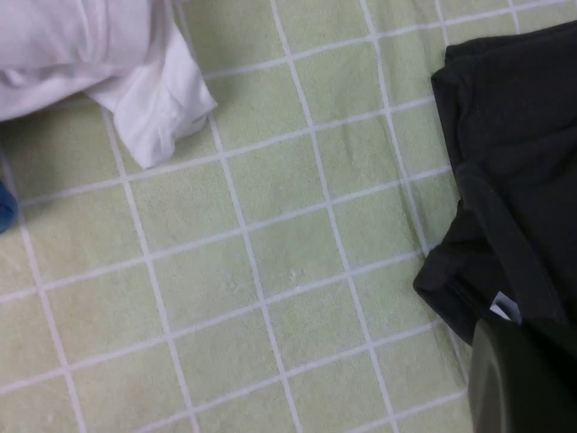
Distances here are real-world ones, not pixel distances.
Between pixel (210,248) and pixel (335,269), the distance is 66 millimeters.
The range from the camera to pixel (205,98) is 249 millimeters.
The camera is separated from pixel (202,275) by 267 millimeters.
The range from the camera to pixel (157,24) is 230 millimeters.
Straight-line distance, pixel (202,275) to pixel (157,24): 115 millimeters.
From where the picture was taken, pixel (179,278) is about 264 millimeters away.
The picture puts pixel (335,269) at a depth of 283 millimeters.
